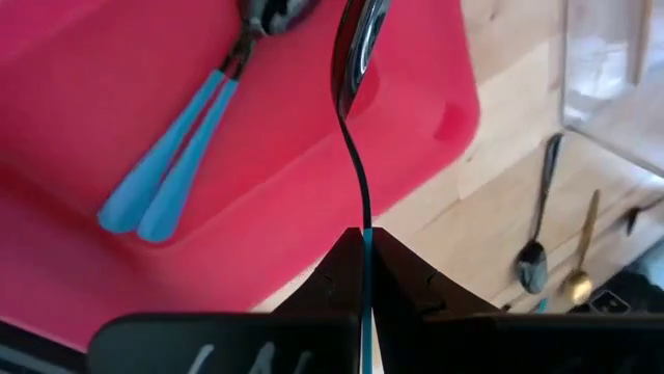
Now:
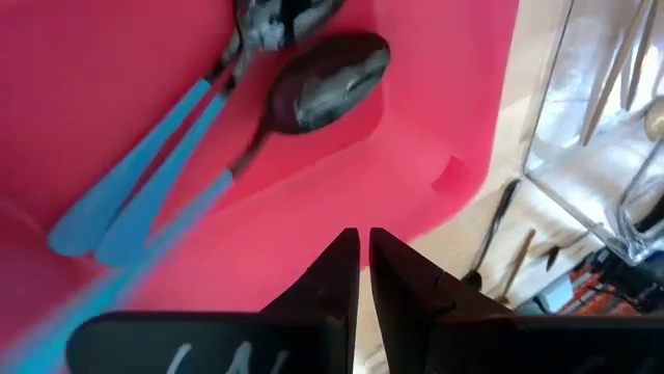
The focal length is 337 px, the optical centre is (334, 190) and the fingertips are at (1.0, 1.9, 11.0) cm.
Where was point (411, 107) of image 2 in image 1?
[402, 67]
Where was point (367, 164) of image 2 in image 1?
[374, 130]
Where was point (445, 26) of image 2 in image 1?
out of view
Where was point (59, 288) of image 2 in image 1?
[112, 265]
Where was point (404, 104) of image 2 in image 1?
[395, 68]
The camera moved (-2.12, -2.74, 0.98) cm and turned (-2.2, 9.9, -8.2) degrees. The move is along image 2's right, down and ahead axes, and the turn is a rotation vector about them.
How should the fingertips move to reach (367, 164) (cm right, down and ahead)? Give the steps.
Same point in image 1: (374, 130)
Lens distortion: small
Corrected for the turn = (374, 130) rotated by (2.2, -9.9, 8.2) degrees = (325, 119)
Parallax in y = 119 - 164 = -45 px
Pixels from centre = 119 - 190 = -71 px
Depth = (focal length × move down - pixels from centre × move ahead) / parallax = (337 × (-2.74) - (-71) × 0.98) / (-45) = (-923.38 - (-69.58)) / (-45) = -853.8 / (-45) = 19.0 cm
Right of the camera = (x - centre x) × depth / focal length = (367 - 334) × 19.0 / 337 = 1.9 cm
Down from the camera = (y - centre y) × depth / focal length = (164 - 190) × 19.0 / 337 = -1.5 cm
Offset = (right, down, depth) - fingertips = (1.9, -1.5, 19.0) - (1.0, 1.9, 11.0) = (0.9, -3.4, 8.0) cm
Between the fingers? no
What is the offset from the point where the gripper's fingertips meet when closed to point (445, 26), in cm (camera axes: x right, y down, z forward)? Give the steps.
Same point in image 1: out of view, so can't triangulate
Depth by eye ≈ 12.5 cm
Right of the camera = (x - centre x) × depth / focal length = (445 - 334) × 12.5 / 337 = 4.1 cm
Down from the camera = (y - centre y) × depth / focal length = (26 - 190) × 12.5 / 337 = -6.1 cm
Offset = (right, down, depth) - fingertips = (4.1, -6.1, 12.5) - (1.0, 1.9, 11.0) = (3.1, -8.0, 1.5) cm
Between the fingers? no
